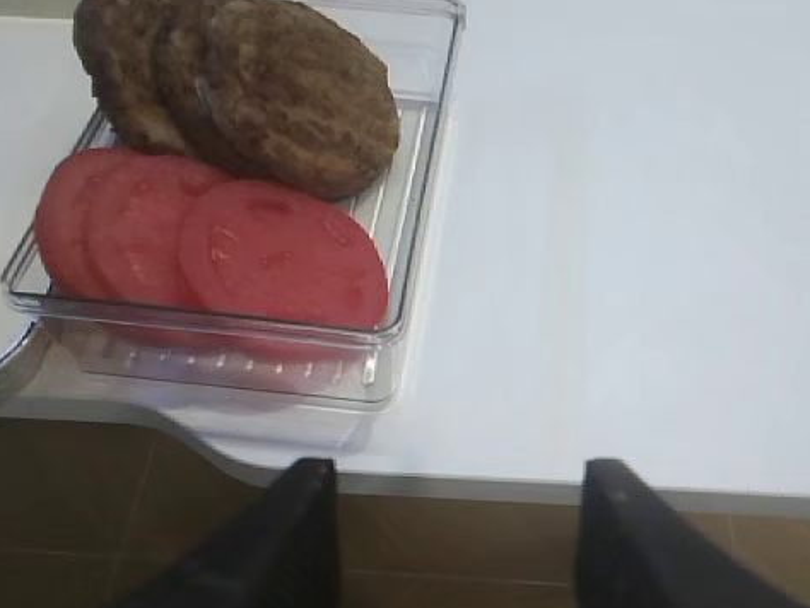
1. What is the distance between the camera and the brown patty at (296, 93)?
~34.6 cm.
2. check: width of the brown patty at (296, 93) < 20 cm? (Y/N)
Y.
